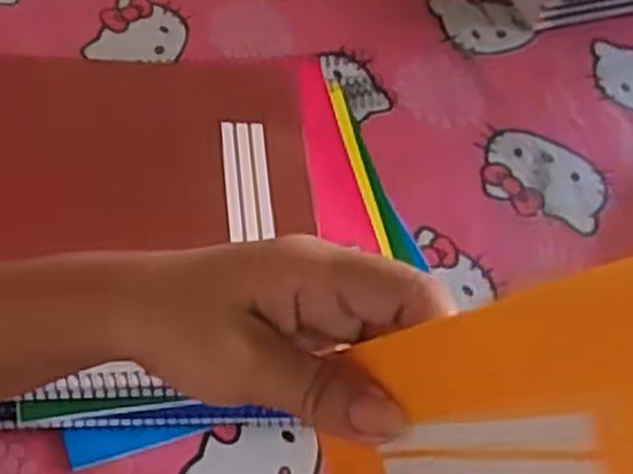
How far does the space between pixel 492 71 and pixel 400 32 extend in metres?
0.07

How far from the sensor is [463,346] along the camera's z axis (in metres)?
0.24

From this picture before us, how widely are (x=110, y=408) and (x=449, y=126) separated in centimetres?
34.1

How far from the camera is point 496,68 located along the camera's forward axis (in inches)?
27.46

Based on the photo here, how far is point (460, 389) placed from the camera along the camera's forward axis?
0.794 ft

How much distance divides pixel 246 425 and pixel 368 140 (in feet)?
0.84

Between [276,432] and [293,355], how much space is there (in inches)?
9.16

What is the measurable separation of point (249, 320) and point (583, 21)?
518 mm

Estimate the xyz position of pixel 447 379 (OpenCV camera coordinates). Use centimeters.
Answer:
(3.3, 3.8, 24.9)

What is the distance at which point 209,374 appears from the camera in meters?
0.28

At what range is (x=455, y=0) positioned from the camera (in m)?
0.72

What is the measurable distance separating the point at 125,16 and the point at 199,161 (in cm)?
15.9

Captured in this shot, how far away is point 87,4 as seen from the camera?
643mm

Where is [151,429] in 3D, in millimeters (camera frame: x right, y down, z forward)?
(-92, 107, 474)

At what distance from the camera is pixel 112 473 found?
0.46m

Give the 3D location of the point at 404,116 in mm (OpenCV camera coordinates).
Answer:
(61, -89, 667)

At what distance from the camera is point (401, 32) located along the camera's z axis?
0.70 meters

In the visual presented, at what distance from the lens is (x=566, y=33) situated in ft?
2.33
